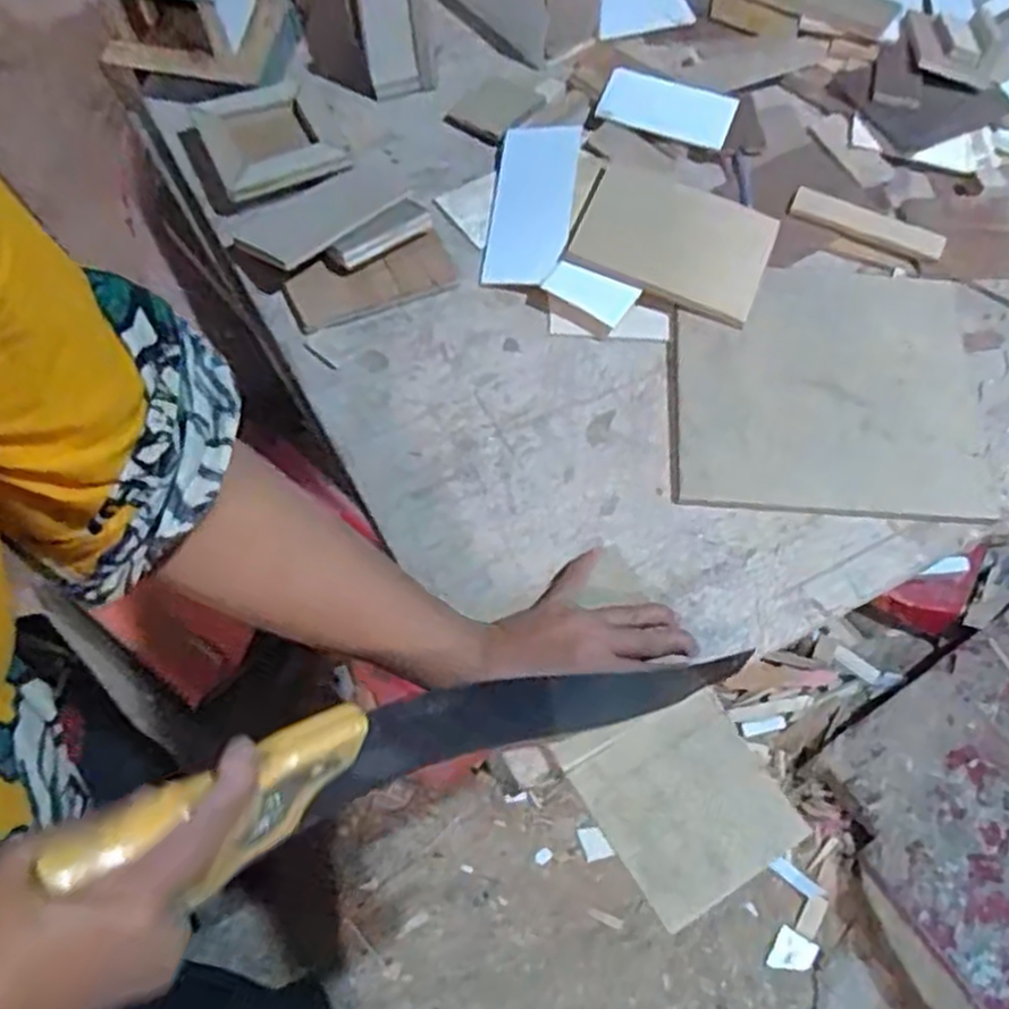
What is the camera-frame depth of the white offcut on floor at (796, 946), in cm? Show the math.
Edges: (772, 944), (814, 964)
True span parallel to the image plane ~ 6.7 cm
Span in the image = sqrt((814 - 772)**2 + (964 - 944)**2) = 47 px
Focal length ~ 790 px
Depth = focal length * true span / span in the image = 790 * 6.7 / 47 = 112.6 cm
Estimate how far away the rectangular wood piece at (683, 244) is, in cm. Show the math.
Edges: (581, 208), (762, 280)
True span parallel to the image plane ~ 16.5 cm
Span in the image = sqrt((762 - 581)**2 + (280 - 208)**2) = 195 px
Depth = focal length * true span / span in the image = 790 * 16.5 / 195 = 66.8 cm
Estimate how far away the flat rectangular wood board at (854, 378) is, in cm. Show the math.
Edges: (669, 393), (978, 393)
True span parallel to the image plane ~ 24.5 cm
Span in the image = 978 - 669 = 309 px
Depth = focal length * true span / span in the image = 790 * 24.5 / 309 = 62.6 cm
